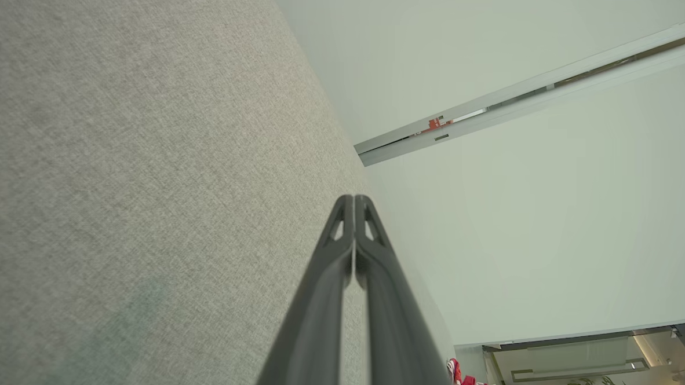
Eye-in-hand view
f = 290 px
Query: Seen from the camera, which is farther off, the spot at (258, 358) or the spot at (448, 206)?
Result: The spot at (448, 206).
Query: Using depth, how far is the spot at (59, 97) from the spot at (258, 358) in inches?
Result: 6.9in.
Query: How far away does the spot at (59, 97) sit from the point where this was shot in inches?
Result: 4.8in.
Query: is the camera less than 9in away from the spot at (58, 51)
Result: Yes.
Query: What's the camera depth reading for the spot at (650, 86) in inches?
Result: 22.3in.
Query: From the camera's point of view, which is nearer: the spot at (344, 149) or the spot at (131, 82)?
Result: The spot at (131, 82).
